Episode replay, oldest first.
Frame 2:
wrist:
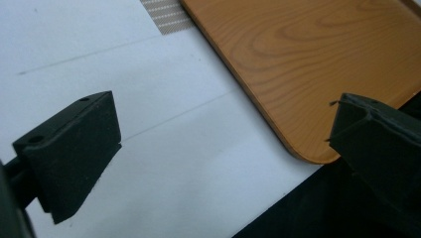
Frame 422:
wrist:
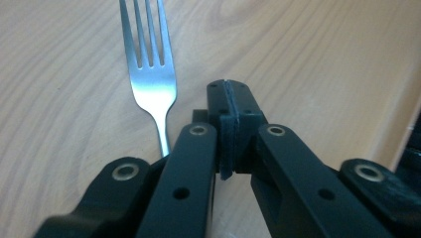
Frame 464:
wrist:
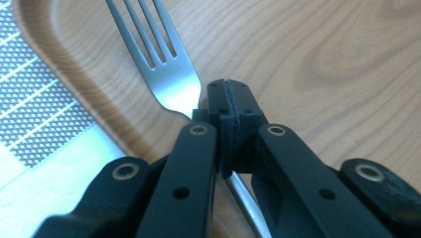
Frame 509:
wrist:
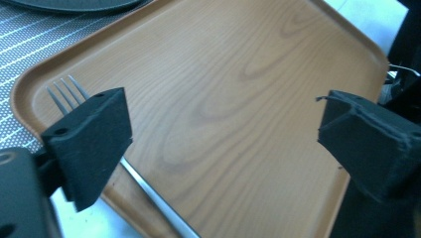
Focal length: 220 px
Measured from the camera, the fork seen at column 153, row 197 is 0.16 m away.
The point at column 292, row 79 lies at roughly 0.25 m from the camera.
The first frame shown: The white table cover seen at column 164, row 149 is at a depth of 0.18 m.
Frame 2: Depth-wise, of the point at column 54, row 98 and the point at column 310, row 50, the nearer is the point at column 54, row 98.
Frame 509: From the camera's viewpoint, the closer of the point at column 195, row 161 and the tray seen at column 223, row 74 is the point at column 195, row 161.
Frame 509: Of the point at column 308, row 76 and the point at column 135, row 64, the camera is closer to the point at column 135, row 64.
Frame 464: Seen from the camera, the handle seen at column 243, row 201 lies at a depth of 0.10 m.
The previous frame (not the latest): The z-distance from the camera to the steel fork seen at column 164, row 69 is 0.10 m.
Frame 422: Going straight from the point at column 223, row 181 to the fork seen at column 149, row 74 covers 0.07 m.
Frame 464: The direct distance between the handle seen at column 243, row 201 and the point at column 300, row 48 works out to 0.09 m.
